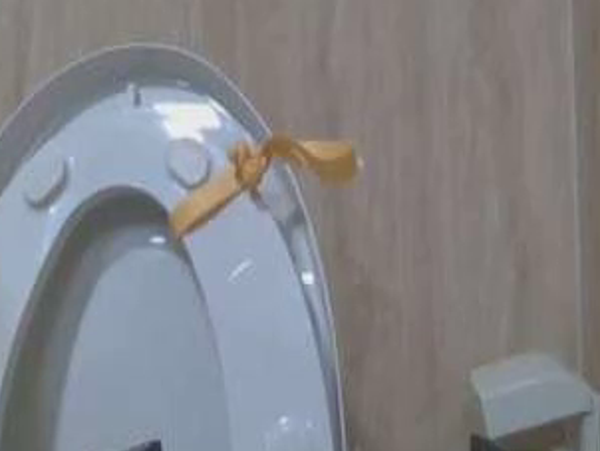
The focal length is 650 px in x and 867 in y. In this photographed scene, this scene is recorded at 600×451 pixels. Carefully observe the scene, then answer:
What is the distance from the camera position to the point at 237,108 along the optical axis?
1.834 feet

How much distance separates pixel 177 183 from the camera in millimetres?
544

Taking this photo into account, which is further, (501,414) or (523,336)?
(523,336)

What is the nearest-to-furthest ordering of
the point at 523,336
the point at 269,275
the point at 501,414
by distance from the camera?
1. the point at 269,275
2. the point at 501,414
3. the point at 523,336

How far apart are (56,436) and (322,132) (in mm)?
424

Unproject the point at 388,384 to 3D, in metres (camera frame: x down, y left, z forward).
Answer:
(0.150, -0.111, 0.798)

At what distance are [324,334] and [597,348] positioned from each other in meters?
0.395

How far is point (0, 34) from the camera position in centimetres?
84.4

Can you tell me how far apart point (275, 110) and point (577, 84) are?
1.217 feet

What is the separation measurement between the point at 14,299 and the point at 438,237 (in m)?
0.491

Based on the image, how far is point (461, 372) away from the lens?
2.583 ft

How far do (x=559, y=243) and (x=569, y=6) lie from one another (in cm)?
21.8

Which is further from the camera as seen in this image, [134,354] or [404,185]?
[404,185]

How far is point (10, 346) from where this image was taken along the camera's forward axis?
1.737 feet

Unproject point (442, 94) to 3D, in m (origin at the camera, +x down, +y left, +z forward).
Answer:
(-0.123, -0.177, 0.802)

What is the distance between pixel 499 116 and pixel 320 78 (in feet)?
0.740

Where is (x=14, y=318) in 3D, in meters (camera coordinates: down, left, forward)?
(0.059, 0.243, 0.535)

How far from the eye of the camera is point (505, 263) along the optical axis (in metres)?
0.784

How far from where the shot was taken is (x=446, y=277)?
0.793 meters

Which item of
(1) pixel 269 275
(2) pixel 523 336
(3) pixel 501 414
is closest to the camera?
(1) pixel 269 275

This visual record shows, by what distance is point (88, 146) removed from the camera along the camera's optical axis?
1.859 ft

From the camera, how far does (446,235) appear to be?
795 millimetres
